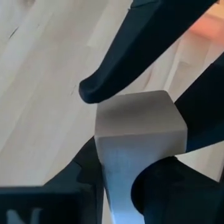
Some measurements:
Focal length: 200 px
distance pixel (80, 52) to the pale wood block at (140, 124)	35.2 cm
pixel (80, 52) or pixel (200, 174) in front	Pixel (200, 174)
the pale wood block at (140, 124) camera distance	7.6 cm
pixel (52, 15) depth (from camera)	40.5 cm
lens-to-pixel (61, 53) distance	39.2 cm
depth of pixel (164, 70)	41.6 cm
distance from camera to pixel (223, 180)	38.0 cm
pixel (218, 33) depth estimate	42.7 cm
